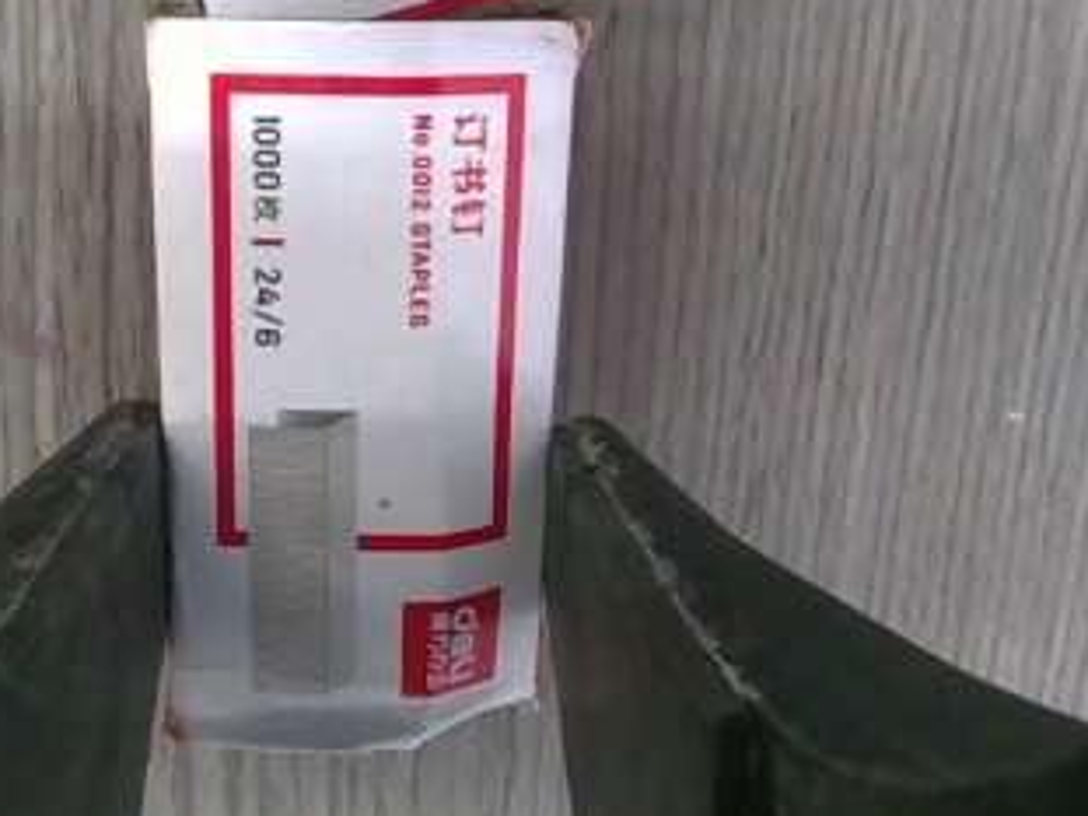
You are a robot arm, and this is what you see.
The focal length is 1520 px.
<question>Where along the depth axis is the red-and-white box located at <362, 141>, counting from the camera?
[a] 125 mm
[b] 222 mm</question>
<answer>a</answer>
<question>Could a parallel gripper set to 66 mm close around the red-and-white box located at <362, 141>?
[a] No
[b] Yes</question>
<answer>b</answer>
